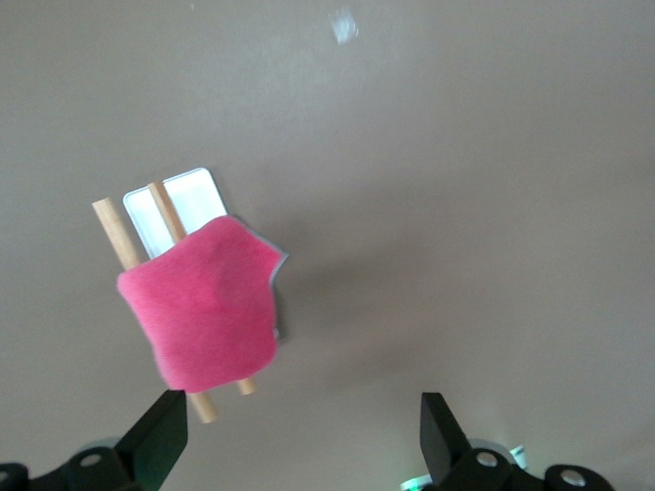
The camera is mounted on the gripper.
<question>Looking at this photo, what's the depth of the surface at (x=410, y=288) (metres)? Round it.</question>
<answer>0.52 m.</answer>
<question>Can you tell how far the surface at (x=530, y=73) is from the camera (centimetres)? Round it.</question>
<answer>46 cm.</answer>
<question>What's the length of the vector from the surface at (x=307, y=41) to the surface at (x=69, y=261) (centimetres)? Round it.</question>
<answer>38 cm.</answer>
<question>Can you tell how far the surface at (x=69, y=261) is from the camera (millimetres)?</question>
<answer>473 mm.</answer>
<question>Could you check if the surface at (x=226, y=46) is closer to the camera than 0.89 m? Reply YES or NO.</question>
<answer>YES.</answer>
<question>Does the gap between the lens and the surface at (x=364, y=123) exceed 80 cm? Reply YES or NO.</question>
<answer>NO.</answer>
